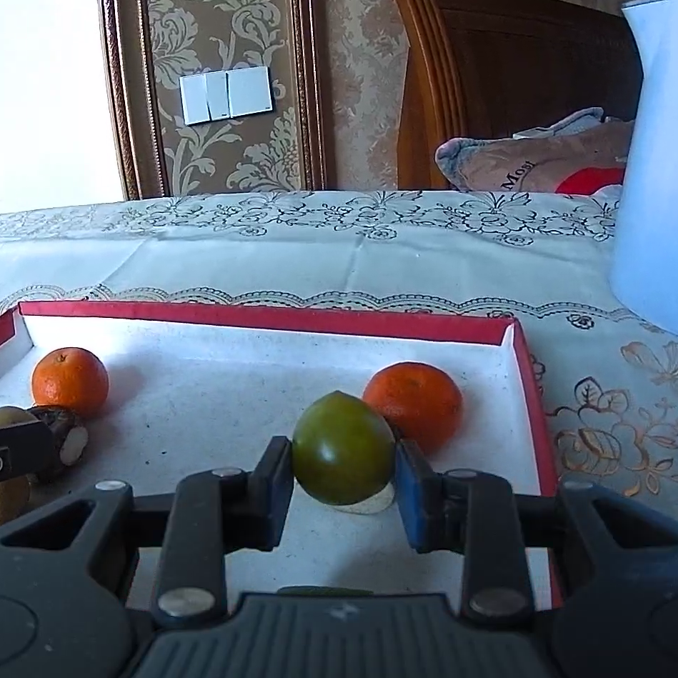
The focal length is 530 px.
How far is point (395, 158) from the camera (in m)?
1.229
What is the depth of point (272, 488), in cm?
10.4
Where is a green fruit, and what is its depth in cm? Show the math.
Pixel: (341, 442)
Edges: (299, 418), (383, 485)
Size in pixels = √((383 - 299)² + (485 - 418)²) = 107 px
True size ≈ 2.9 cm
Distance from the camera = focal length · true size / size in pixels = 530 · 2.9 / 107 = 14.4 cm
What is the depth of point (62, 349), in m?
0.257
